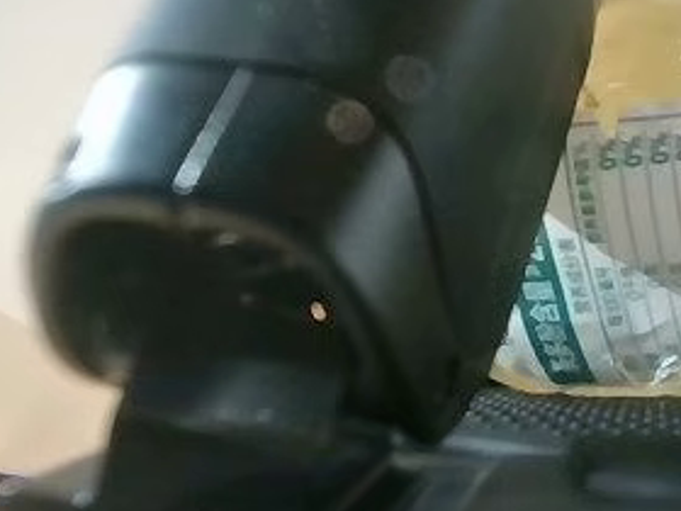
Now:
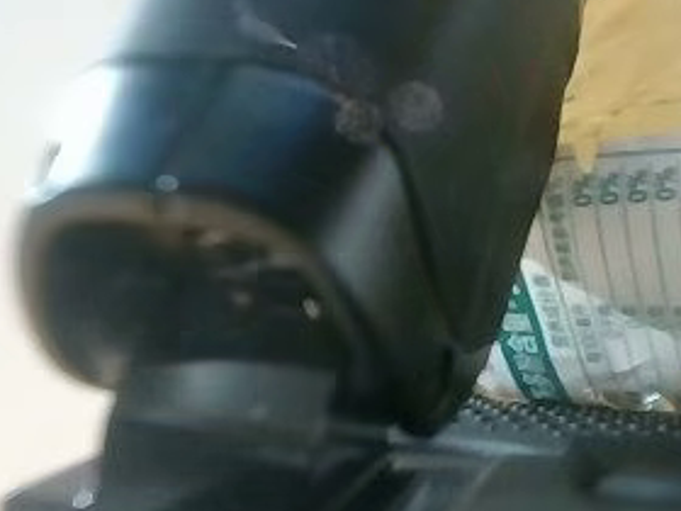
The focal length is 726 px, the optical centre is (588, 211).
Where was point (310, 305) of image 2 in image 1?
on the gripper
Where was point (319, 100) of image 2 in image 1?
moved
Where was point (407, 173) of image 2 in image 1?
on the gripper
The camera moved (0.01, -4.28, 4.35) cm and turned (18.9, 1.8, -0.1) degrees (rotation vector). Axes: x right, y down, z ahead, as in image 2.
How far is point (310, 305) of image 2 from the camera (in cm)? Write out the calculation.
Same point in image 1: it moves with the camera, so can't triangulate
Estimated depth ≈ 5.3 cm
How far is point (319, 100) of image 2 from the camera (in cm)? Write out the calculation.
Same point in image 1: it moved, so can't triangulate
Estimated depth ≈ 5.3 cm
